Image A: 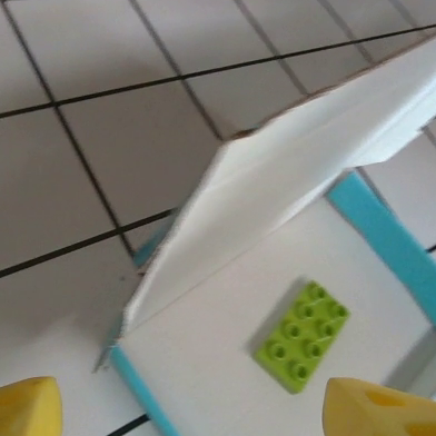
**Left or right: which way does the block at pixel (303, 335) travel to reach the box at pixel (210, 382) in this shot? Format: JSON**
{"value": "left"}

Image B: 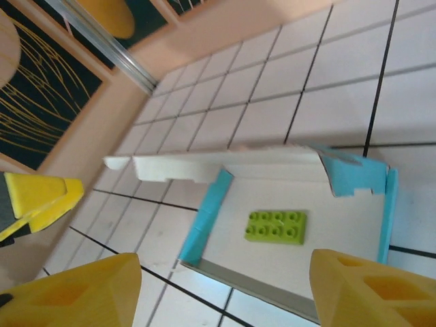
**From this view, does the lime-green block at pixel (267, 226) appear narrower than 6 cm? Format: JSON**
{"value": true}

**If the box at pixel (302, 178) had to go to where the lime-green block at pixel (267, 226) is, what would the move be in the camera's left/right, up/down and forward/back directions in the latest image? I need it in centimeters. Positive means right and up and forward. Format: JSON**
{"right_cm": -4.1, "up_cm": -5.0, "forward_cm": -1.4}

